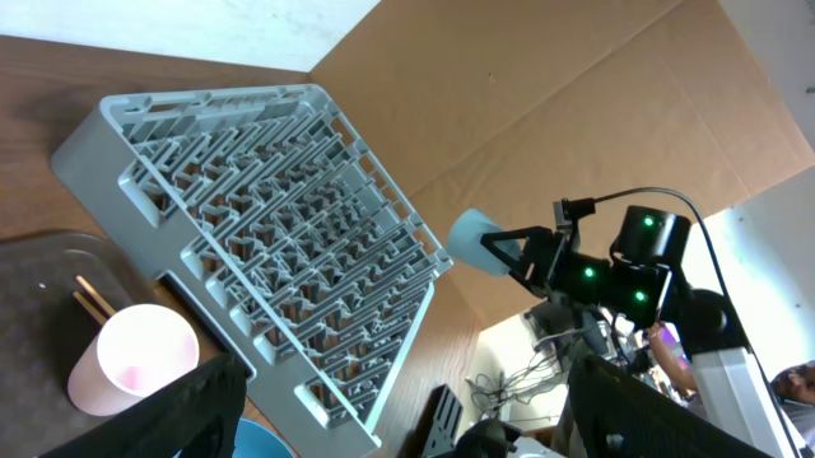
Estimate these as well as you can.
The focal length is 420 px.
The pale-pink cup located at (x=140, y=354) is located 13 in from the end effector's fingertips.
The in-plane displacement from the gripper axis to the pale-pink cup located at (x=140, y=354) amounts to 9 in left and 7 in down.
